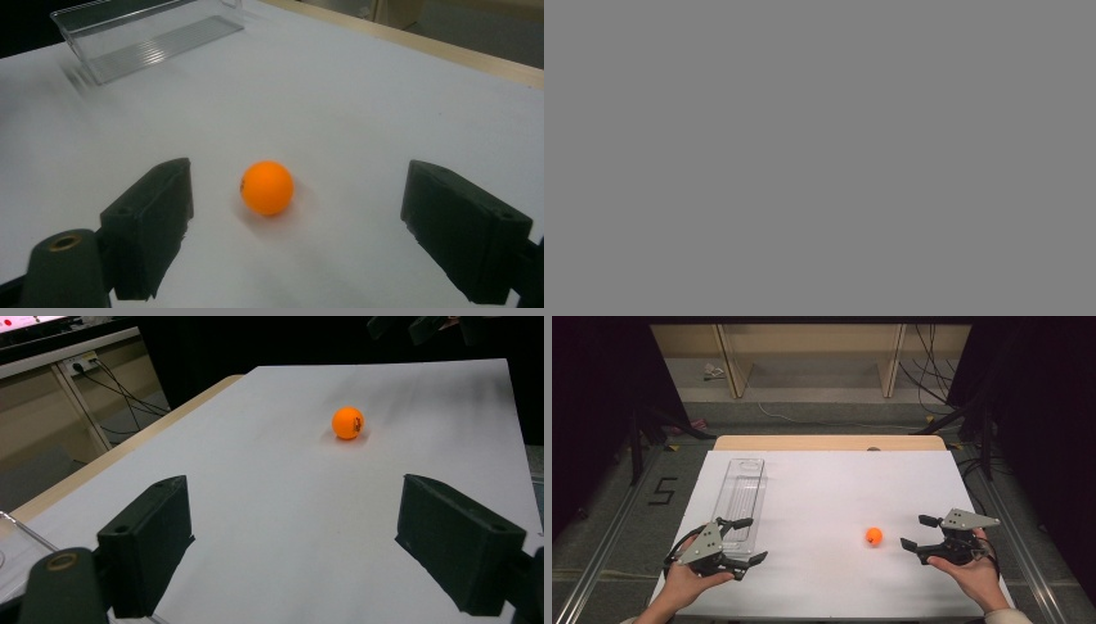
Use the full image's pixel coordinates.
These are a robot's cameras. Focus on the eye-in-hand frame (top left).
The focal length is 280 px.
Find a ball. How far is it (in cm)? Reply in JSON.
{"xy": [267, 188], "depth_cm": 19.9}
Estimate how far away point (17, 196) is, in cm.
25.1
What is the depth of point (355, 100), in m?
0.322
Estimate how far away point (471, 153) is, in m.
0.256
